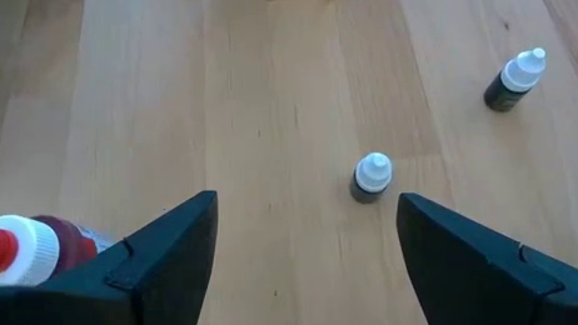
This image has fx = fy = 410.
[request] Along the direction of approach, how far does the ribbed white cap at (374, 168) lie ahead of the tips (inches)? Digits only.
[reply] 3.4
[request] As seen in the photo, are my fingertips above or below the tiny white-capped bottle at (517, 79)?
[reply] below
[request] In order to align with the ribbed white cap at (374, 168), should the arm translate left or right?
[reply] right
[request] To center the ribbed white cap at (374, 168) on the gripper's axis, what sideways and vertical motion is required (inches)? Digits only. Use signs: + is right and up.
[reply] 1.6, -1.0
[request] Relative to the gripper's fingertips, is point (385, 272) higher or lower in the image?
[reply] lower
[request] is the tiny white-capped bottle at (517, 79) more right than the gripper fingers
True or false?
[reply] true
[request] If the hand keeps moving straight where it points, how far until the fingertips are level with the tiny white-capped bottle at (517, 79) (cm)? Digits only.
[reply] 12.1
